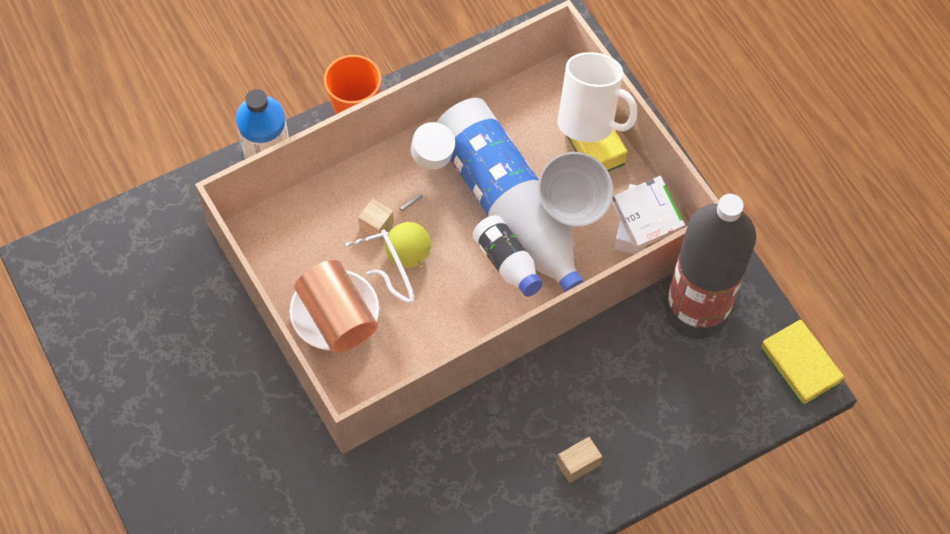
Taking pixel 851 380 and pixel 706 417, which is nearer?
pixel 706 417

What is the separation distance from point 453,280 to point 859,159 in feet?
4.32

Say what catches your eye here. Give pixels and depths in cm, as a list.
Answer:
- bottle [260,122]: 221.2 cm

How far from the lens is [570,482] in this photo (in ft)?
6.95

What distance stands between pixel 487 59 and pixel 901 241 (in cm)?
121.9

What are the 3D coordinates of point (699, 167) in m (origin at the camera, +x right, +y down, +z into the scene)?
(0.454, -0.202, 3.246)

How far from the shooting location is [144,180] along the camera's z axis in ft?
10.57

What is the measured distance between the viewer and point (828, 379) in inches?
85.12

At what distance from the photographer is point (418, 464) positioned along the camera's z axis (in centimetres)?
213.1

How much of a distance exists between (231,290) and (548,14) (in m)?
0.60

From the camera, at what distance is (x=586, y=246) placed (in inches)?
89.43

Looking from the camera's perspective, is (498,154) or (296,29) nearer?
(498,154)

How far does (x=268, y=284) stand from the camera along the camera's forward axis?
224.1cm

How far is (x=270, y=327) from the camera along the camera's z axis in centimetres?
218.5

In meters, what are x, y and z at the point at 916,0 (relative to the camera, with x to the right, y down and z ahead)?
(0.944, -0.571, 3.430)

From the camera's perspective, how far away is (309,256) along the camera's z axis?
7.416 feet

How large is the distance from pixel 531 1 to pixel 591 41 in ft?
3.78

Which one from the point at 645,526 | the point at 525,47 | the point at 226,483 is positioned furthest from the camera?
the point at 645,526
